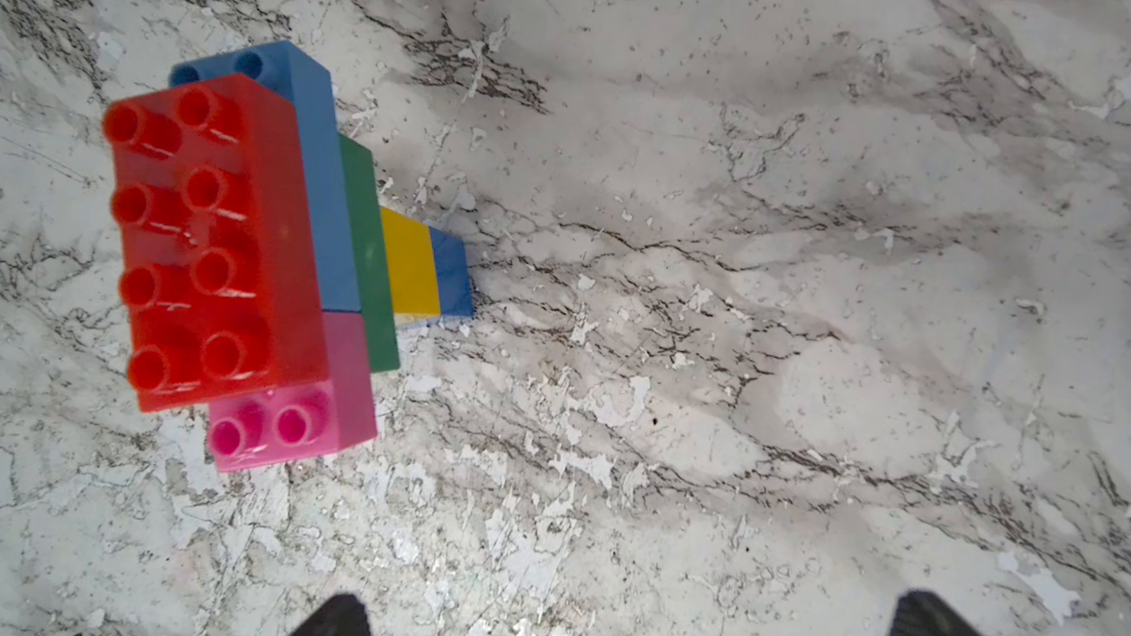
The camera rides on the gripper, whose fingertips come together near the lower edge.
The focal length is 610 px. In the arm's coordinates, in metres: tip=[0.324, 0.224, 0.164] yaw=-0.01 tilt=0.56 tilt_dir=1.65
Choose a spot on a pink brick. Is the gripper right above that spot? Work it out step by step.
Pink brick: at (300, 422)
Going straight down, the gripper lands at: (639, 461)
Offset right in the picture ≈ -0.077 m
Offset up in the picture ≈ 0.026 m
Picture right, in the arm's axes = (cos(yaw), sin(yaw)) = (cos(-0.01), sin(-0.01)) = (1.000, -0.010)
Picture up, in the arm's axes = (-sin(yaw), cos(yaw)) = (0.010, 1.000)
Move = offset right · picture right + offset up · picture up = -0.077 · (1.000, -0.010) + 0.026 · (0.010, 1.000) = (-0.077, 0.027) m
Target = tip + move = (0.324, 0.224) + (-0.077, 0.027) = (0.247, 0.251) m
Distance to move = √((-0.077)² + 0.027²) = 0.082 m
Lined up (within 0.02 m)? 0.082 ≥ 0.02, so no
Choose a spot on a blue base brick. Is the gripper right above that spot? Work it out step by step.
Blue base brick: at (276, 65)
Going straight down, the gripper lands at: (639, 461)
Offset right in the picture ≈ -0.086 m
Offset up in the picture ≈ 0.106 m
Picture right, in the arm's axes = (cos(yaw), sin(yaw)) = (cos(-0.01), sin(-0.01)) = (1.000, -0.010)
Picture up, in the arm's axes = (-sin(yaw), cos(yaw)) = (0.010, 1.000)
Move = offset right · picture right + offset up · picture up = -0.086 · (1.000, -0.010) + 0.106 · (0.010, 1.000) = (-0.085, 0.107) m
Target = tip + move = (0.324, 0.224) + (-0.085, 0.107) = (0.239, 0.331) m
Distance to move = √((-0.085)² + 0.107²) = 0.137 m
Lined up (within 0.02 m)? 0.137 ≥ 0.02, so no
